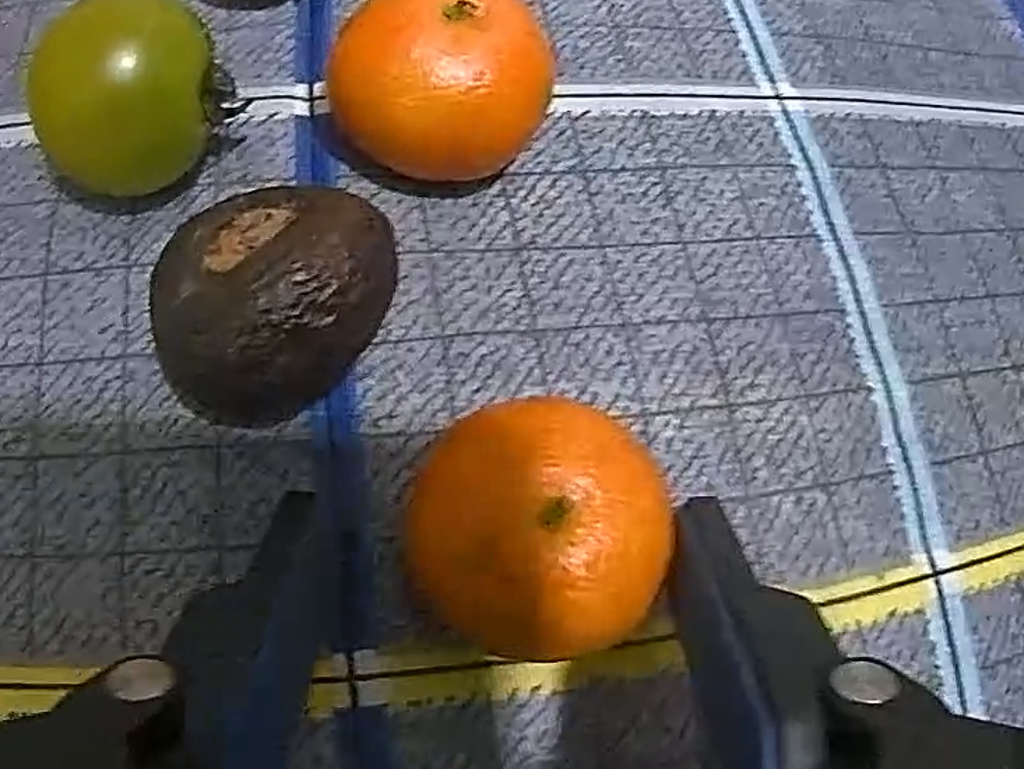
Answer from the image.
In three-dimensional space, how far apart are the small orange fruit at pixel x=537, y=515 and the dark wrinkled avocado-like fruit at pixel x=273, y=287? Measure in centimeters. 4.7
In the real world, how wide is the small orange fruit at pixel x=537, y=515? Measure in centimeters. 3.6
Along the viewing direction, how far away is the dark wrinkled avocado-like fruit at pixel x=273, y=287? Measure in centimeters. 11.6
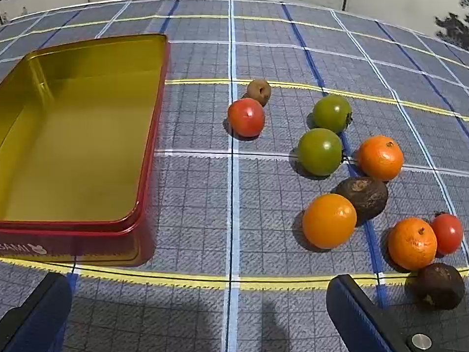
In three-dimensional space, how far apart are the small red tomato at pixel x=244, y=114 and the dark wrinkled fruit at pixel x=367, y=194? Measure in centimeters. 11.6
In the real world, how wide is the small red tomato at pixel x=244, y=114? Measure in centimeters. 3.1
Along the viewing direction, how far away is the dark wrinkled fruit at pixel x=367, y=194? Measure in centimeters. 18.4
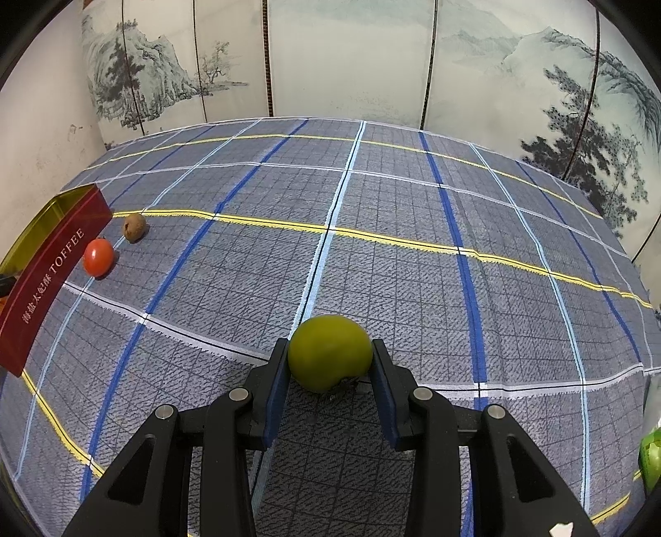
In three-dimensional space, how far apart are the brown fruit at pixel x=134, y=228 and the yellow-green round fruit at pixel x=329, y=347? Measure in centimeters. 20.8
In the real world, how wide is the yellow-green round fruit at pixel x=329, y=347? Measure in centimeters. 3.5
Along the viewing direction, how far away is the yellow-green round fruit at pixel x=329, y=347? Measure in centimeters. 9.6
